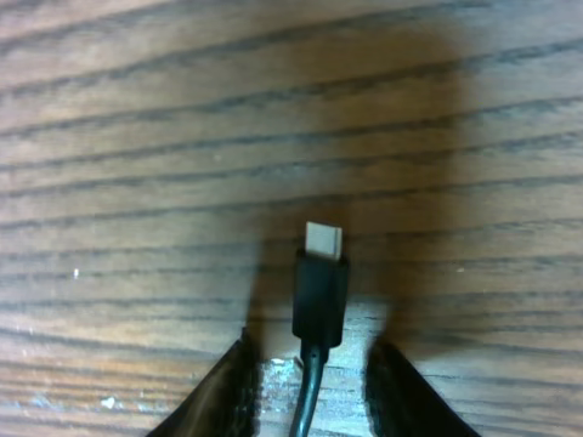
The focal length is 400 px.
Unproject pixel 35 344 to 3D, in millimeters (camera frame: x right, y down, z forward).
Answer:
(-71, 35, 116)

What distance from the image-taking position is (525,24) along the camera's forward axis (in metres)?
0.07

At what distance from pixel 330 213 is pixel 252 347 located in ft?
0.13

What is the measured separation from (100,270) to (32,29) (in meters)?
0.06

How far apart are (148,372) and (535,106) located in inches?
4.48

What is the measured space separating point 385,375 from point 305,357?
21 millimetres

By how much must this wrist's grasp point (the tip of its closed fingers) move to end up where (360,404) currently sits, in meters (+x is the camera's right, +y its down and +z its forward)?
(0.010, 0.015, 0.008)

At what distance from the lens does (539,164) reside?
2.90 inches

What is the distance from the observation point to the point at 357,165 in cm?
8.1

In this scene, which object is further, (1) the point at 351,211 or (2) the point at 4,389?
(2) the point at 4,389

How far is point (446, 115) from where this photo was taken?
0.07 m

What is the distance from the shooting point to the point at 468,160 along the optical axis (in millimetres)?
76

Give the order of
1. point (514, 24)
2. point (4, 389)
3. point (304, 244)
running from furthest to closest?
point (4, 389) → point (304, 244) → point (514, 24)

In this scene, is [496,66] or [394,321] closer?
[496,66]

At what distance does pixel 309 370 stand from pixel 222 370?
2.7cm

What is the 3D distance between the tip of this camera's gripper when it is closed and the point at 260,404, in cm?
2.7

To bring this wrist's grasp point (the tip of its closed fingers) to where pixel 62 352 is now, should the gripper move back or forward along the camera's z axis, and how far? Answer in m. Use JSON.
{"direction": "forward", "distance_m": 0.020}

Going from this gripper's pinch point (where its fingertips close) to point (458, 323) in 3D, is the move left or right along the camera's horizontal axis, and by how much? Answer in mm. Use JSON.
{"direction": "right", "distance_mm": 31}

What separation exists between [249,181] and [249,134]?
10 mm

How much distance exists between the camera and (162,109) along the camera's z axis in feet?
0.28

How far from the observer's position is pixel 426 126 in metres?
0.08

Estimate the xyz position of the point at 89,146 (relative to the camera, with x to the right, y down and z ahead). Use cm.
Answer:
(-4.5, -1.6, 9.1)

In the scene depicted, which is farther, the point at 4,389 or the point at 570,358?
the point at 4,389

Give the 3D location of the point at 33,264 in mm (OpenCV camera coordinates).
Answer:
(-66, 12, 106)

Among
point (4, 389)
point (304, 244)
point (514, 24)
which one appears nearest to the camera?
point (514, 24)

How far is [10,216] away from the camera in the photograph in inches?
4.03

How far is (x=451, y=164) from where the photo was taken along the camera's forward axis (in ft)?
0.25
